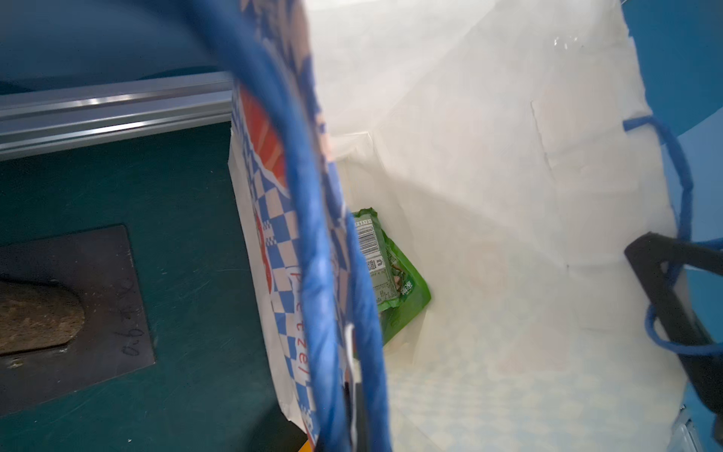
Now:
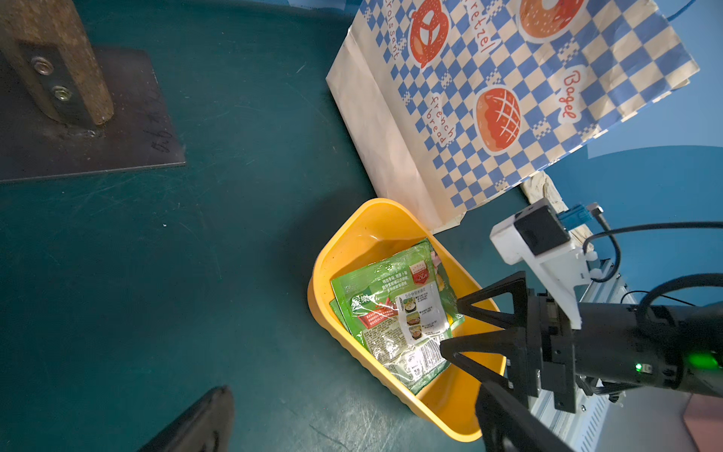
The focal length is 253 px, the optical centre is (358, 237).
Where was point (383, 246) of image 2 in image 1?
hidden
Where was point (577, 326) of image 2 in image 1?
out of view
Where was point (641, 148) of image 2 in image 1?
out of view
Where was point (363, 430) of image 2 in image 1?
out of view
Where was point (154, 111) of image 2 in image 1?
[127, 304]
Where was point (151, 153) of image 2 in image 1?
[120, 360]
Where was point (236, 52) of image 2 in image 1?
[225, 196]
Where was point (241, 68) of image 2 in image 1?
[228, 218]
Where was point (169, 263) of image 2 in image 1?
out of view
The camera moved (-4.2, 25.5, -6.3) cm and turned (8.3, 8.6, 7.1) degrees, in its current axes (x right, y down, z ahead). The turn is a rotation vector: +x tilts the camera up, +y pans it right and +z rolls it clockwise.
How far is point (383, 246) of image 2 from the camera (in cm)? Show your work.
Same point in image 1: hidden, so can't triangulate
Depth by eye ≈ 34.7 cm
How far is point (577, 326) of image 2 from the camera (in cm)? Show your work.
Same point in image 1: out of view, so can't triangulate
Depth by eye ≈ 19.4 cm
